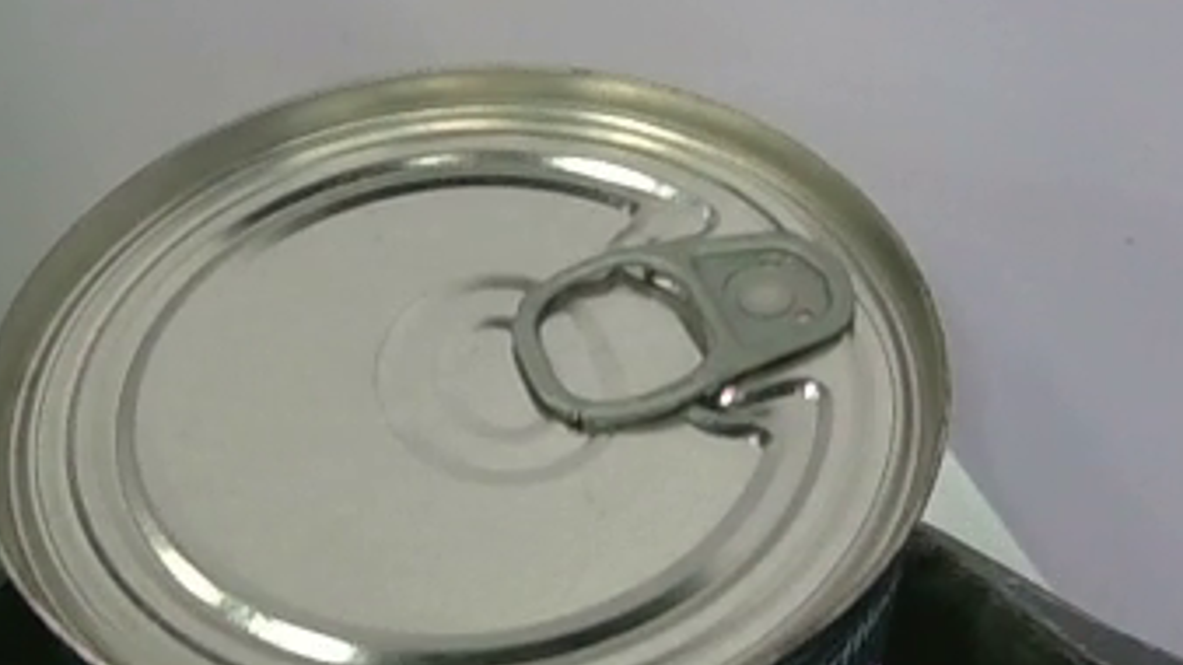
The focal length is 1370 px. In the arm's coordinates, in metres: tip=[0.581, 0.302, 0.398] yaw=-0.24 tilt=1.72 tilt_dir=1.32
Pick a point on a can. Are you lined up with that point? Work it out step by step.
Can: at (463, 435)
Where the gripper would land if it went straight down: (480, 568)
Offset right in the picture ≈ -0.001 m
Offset up in the picture ≈ -0.014 m, after correcting for the viewing angle (in raw pixels, the point is above the landing spot)
Picture right, in the arm's axes = (cos(yaw), sin(yaw)) = (cos(-0.24), sin(-0.24)) = (0.971, -0.238)
Picture up, in the arm's axes = (-sin(yaw), cos(yaw)) = (0.238, 0.971)
Move = offset right × picture right + offset up × picture up = -0.001 × (0.971, -0.238) + (-0.014) × (0.238, 0.971) = (-0.004, -0.013) m
New position = tip + move = (0.581, 0.302) + (-0.004, -0.013) = (0.577, 0.289) m
Distance to move = √((-0.004)² + (-0.013)²) = 0.014 m
Lined up (within 0.02 m)? 0.014 < 0.02, so yes
